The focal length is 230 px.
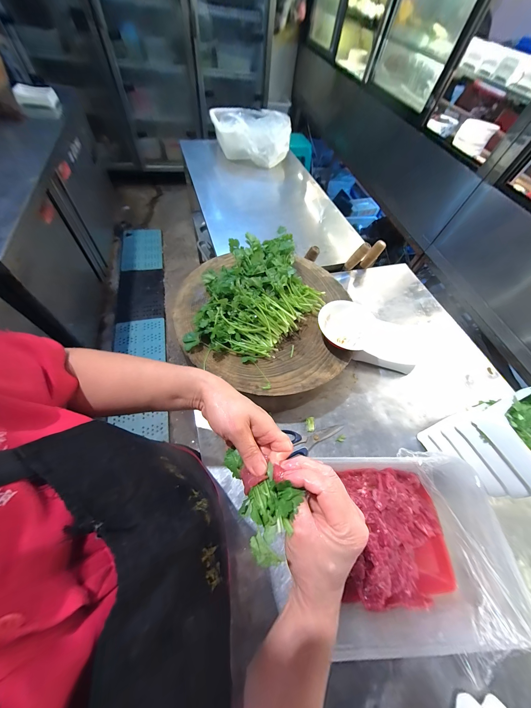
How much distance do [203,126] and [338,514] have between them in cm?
290.2

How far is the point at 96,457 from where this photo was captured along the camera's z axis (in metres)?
0.193

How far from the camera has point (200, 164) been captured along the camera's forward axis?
979 mm

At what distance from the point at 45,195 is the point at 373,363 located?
1348mm

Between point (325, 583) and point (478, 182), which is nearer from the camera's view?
point (325, 583)

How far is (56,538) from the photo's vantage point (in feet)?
0.483

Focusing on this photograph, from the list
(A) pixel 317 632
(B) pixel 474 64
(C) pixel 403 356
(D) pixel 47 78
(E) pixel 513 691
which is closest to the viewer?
(A) pixel 317 632

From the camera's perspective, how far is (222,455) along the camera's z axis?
17.64 inches

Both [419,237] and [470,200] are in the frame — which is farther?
[419,237]

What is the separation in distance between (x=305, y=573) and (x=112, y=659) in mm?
141

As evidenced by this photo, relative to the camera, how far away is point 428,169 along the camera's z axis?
1.134 meters

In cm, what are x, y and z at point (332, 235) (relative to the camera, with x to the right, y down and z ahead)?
(26.5, -46.5, 89.9)

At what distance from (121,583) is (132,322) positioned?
1546 millimetres

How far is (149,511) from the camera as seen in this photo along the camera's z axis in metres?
0.198

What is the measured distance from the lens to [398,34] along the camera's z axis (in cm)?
134.9

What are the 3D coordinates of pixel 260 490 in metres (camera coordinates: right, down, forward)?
(-0.005, 0.137, 0.229)

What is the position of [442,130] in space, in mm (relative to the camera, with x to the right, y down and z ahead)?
(1049, -1325, 1357)

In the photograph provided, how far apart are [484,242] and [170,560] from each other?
1.957 meters

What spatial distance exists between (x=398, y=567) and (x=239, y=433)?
0.392 metres

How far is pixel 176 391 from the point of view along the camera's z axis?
0.900ft

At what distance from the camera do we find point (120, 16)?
150.9 cm

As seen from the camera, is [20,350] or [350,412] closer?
[20,350]

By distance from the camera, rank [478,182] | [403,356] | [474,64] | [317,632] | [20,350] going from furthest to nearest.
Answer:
[474,64] > [478,182] > [403,356] > [20,350] > [317,632]
